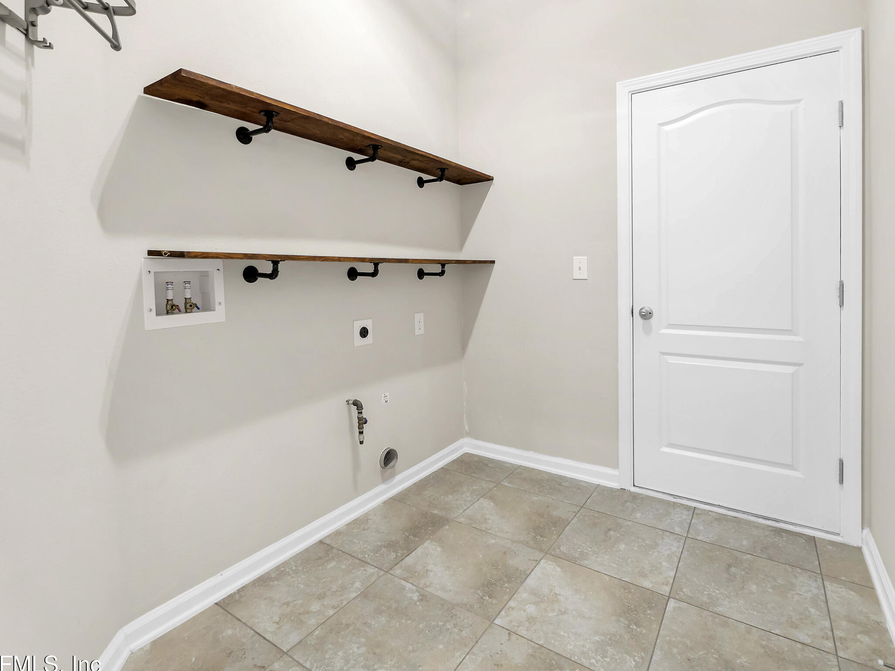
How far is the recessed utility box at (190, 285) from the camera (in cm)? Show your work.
Edges: (142, 292), (224, 292)
Physical size ≈ 28.1 cm
Size in the image = 224 − 142 = 82 px
Focal length ≈ 440 px
Depth = focal length × physical size ÷ size in the image = 440 × 28.1 ÷ 82 = 150.8 cm
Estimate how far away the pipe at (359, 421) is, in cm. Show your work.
Edges: (348, 398), (362, 444)
Physical size ≈ 22.2 cm
Size in the image = √((362 − 348)² + (444 − 398)²) = 48 px
Depth = focal length × physical size ÷ size in the image = 440 × 22.2 ÷ 48 = 203.5 cm
